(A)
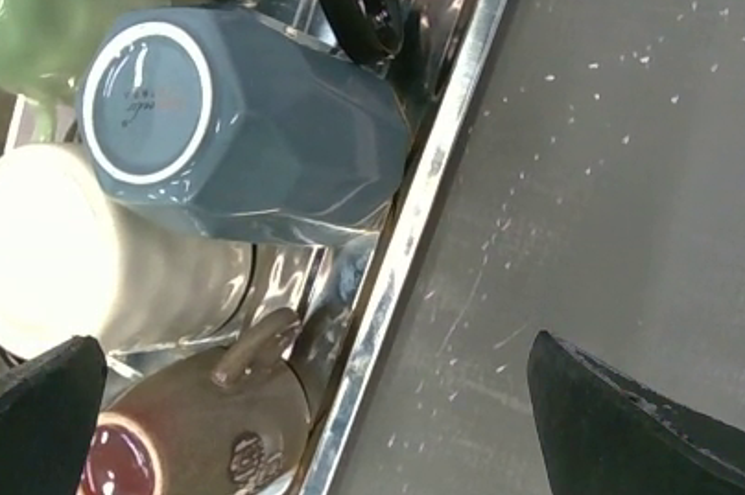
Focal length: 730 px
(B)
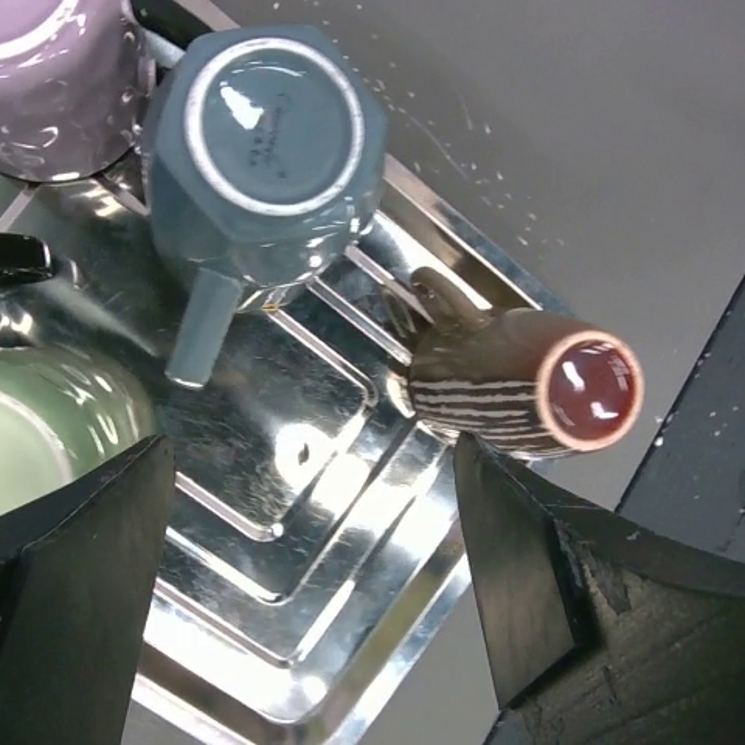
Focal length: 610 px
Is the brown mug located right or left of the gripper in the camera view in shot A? left
